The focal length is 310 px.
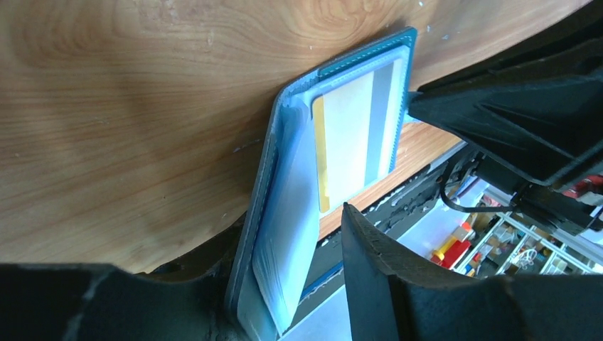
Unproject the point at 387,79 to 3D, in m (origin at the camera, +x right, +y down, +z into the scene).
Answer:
(0.040, -0.047, 0.152)

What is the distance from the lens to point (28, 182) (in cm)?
8.1

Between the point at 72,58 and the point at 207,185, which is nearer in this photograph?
the point at 72,58

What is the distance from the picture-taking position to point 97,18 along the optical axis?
0.071 metres

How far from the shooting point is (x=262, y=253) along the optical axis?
0.338 feet

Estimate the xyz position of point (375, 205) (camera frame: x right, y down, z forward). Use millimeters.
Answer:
(63, 29, 282)

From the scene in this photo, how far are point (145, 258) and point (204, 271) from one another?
0.070m

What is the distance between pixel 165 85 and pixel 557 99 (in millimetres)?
158

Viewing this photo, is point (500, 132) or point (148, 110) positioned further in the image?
point (500, 132)

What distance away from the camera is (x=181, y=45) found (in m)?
0.087

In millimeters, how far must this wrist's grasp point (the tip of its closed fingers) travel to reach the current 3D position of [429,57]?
125

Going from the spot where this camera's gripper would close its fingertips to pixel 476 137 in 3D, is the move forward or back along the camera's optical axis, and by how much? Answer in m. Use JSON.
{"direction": "forward", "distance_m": 0.020}

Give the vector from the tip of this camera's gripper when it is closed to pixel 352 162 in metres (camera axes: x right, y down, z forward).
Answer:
(0.028, -0.024, 0.030)

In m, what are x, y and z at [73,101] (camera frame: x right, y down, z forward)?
(-0.059, -0.018, 0.077)

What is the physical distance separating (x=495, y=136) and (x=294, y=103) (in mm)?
115

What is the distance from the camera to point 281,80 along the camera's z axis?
0.393 ft

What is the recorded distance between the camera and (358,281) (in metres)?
0.094

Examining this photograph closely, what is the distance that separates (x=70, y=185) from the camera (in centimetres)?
8.9

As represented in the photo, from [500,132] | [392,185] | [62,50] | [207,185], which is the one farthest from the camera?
[392,185]

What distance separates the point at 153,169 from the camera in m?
0.104

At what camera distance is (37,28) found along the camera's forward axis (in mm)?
66

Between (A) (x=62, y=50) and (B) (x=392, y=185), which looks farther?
(B) (x=392, y=185)

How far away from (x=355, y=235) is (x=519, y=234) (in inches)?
201.11

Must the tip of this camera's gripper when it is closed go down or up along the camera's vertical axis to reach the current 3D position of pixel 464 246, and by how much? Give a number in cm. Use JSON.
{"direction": "down", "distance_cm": 18.0}

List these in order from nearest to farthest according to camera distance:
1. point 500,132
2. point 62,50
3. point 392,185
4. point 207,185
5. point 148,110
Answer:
point 62,50 → point 148,110 → point 207,185 → point 500,132 → point 392,185

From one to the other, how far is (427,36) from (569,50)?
6.8cm
